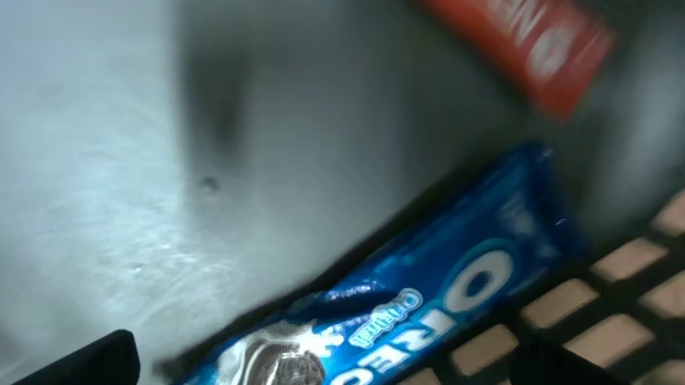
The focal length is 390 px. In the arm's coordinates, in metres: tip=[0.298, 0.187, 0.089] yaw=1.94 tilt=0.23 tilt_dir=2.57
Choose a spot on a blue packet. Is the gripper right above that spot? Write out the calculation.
Blue packet: pixel (291, 372)
Spot straight below the gripper: (289, 249)
Error right in the image ≈ -0.002 m
Error up in the image ≈ -0.042 m
Image right, in the arm's axes = (cos(yaw), sin(yaw)) = (cos(1.94), sin(1.94)) = (-0.361, 0.933)
Image up, in the arm's axes = (-sin(yaw), cos(yaw)) = (-0.933, -0.361)
Move = error right × image right + error up × image up = -0.002 × (-0.361, 0.933) + (-0.042) × (-0.933, -0.361) = (0.040, 0.013) m
New position = tip + move = (0.298, 0.187) + (0.040, 0.013) = (0.338, 0.200) m
Length of the move = √(0.040² + 0.013²) = 0.042 m
Lined up (within 0.02 m)? 0.042 ≥ 0.02, so no
